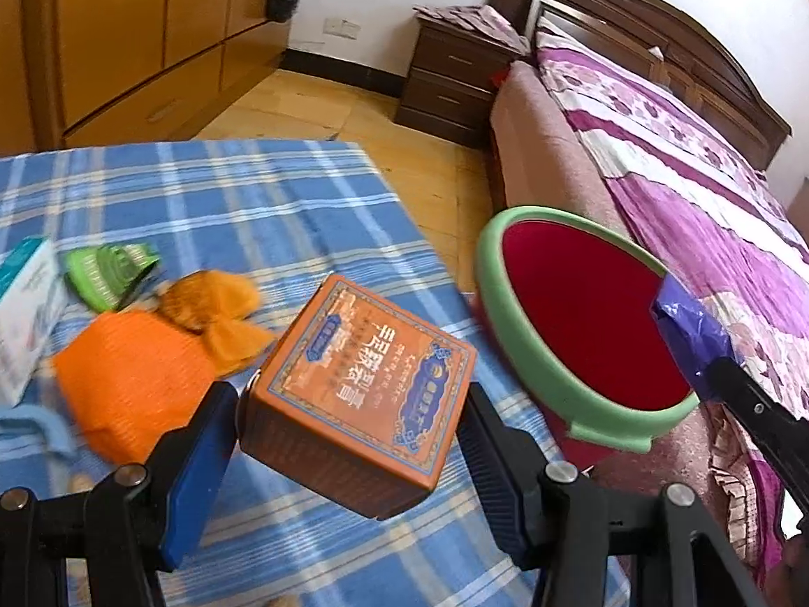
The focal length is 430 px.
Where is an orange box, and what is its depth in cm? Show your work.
Location: (360, 392)
Edges: (269, 352), (450, 450)
Size in pixels = √((450 − 269)² + (450 − 352)²) = 206 px
Physical size ≈ 4.7 cm
Depth = focal length × physical size / size in pixels = 430 × 4.7 / 206 = 9.8 cm
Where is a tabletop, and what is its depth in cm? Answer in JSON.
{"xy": [231, 194], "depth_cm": 34.7}
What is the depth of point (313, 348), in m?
0.098
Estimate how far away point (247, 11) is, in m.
1.353
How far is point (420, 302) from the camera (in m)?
0.305
